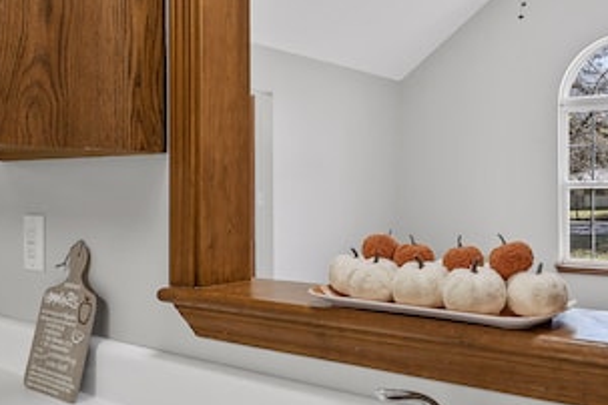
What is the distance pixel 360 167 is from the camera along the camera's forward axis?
226 inches

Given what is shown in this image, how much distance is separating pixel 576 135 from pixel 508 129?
583 mm

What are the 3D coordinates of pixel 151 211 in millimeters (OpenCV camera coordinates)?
(-254, 15, 1180)

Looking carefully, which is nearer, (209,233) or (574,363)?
(574,363)

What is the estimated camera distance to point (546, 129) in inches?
207

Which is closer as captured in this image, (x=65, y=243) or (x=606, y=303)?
(x=65, y=243)

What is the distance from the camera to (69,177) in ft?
4.40

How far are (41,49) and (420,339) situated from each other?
666 mm

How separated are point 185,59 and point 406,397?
2.14ft

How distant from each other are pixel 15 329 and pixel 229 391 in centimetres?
61

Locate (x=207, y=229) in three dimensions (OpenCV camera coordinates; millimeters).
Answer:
(-150, 44, 1105)

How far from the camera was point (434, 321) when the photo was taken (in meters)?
0.80

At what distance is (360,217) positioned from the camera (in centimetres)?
577

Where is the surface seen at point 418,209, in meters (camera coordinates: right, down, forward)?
(1.10, 0.07, 6.13)

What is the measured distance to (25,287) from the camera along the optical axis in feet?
4.76

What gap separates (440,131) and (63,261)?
16.3ft

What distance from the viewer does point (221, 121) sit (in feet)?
3.67

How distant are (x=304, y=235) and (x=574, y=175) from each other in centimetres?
227

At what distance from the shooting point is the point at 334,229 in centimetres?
545

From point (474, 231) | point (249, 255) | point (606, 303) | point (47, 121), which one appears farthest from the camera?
point (474, 231)

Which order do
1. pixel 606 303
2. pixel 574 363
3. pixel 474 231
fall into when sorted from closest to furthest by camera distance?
pixel 574 363 → pixel 606 303 → pixel 474 231

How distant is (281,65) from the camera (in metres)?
4.86

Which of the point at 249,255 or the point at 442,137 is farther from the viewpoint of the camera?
the point at 442,137
